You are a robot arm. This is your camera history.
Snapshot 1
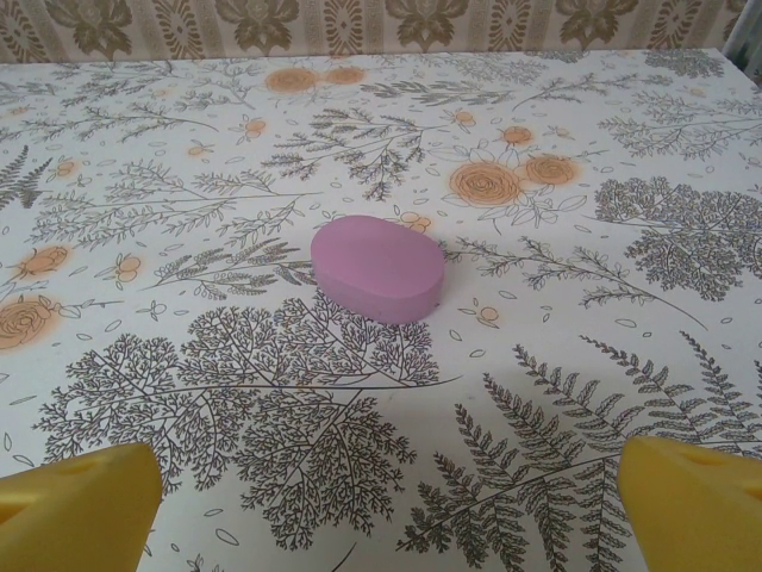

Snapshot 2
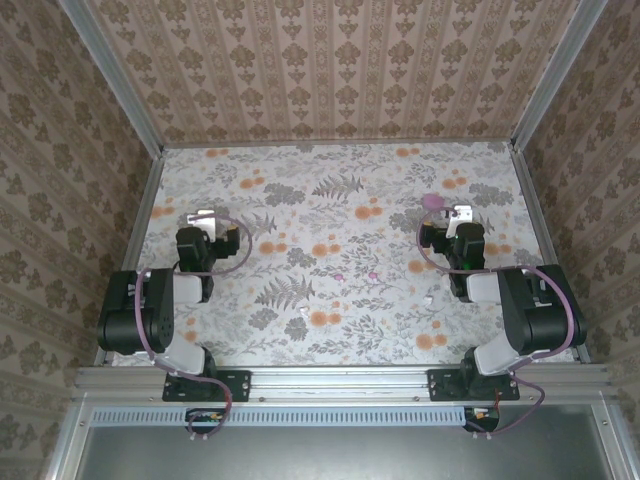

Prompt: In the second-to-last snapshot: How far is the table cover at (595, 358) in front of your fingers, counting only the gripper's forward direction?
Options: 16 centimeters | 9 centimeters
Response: 9 centimeters

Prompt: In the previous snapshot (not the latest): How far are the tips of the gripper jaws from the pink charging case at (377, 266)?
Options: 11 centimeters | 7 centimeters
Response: 11 centimeters

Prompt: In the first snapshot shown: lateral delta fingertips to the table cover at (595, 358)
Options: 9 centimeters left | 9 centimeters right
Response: 9 centimeters right

